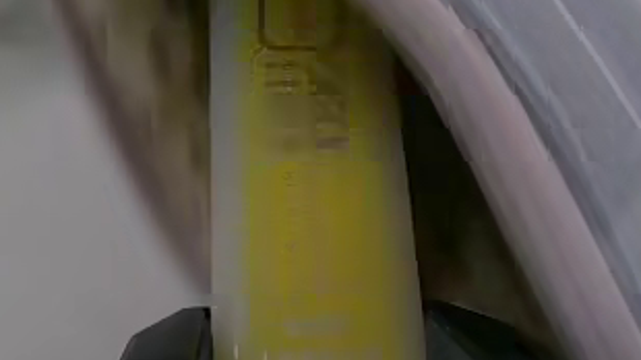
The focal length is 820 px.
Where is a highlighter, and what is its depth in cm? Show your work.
Position in the image: (313, 220)
Edges: (211, 227), (409, 221)
Apparent span = √((409 - 211)² + (227 - 221)²) = 198 px
Real span ≈ 2.3 cm
Distance = focal length · real span / apparent span = 820 · 2.3 / 198 = 9.5 cm
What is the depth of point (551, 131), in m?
0.082
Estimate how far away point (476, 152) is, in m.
0.080
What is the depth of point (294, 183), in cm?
9.7
